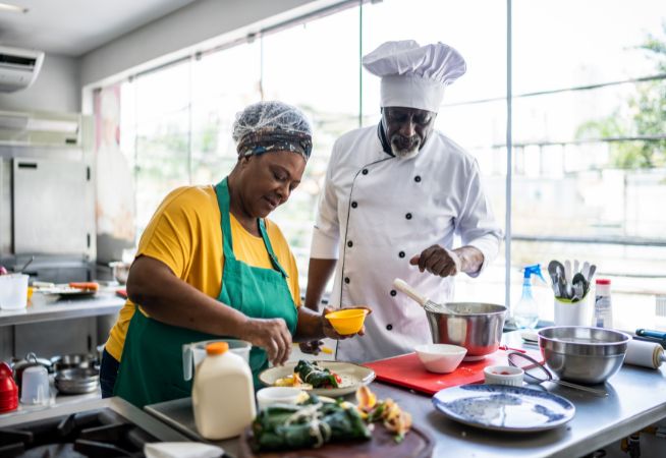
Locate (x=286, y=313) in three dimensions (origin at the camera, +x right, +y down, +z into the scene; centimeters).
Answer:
(-14, 25, 178)

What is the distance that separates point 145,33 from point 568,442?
17.2ft

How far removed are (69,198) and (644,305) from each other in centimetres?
490

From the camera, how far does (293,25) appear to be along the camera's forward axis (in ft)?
13.5

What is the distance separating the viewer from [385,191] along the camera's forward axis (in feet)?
7.51

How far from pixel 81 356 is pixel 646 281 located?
11.1 feet

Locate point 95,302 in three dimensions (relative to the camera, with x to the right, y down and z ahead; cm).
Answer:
(-145, 45, 365)

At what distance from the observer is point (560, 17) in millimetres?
3049

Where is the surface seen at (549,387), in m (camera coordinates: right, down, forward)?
(0.58, 0.42, 1.60)

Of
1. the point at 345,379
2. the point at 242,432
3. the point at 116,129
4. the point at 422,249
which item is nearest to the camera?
the point at 242,432

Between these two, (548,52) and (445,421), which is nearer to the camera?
(445,421)

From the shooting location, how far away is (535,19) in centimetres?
303

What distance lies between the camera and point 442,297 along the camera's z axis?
90.2 inches

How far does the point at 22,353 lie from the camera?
426cm

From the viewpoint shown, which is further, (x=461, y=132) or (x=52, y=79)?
(x=52, y=79)

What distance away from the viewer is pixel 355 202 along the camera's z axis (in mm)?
2340

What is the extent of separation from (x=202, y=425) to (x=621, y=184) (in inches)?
104

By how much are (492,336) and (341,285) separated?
29.3 inches

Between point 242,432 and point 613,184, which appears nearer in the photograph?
point 242,432

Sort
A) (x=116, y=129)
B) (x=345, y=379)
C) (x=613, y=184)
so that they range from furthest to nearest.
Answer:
(x=116, y=129) > (x=613, y=184) > (x=345, y=379)

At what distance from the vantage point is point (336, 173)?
2451mm

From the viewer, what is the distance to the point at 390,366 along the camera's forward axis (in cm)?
178

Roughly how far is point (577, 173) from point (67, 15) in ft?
14.2
